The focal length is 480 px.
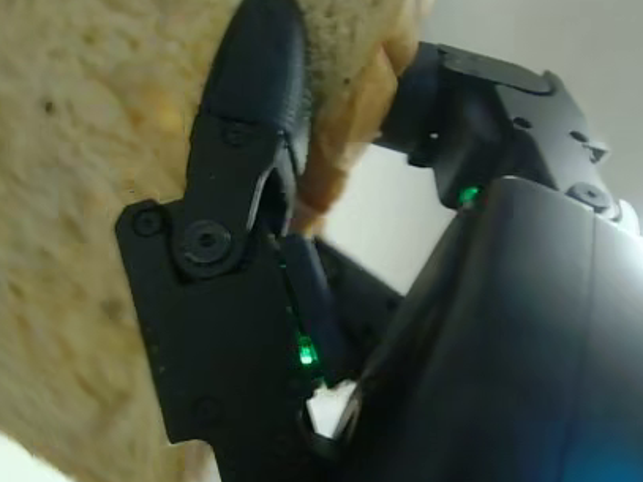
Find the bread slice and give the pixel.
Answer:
(32,154)

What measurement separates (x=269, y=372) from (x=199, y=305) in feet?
0.051

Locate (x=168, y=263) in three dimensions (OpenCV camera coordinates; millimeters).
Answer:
(-25, 4, 79)

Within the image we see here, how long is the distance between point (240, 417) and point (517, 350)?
0.043 m

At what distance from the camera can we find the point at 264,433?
0.237ft

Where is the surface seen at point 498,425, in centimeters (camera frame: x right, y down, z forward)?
(2.1, 2.2, 5.3)

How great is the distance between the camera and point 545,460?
0.170 ft

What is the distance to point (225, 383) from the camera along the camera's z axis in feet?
0.244

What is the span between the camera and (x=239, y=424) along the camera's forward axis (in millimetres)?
73

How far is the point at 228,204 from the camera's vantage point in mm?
81

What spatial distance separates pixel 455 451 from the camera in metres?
0.053

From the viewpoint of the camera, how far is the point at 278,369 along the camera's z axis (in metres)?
0.074

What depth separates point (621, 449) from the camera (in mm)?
54
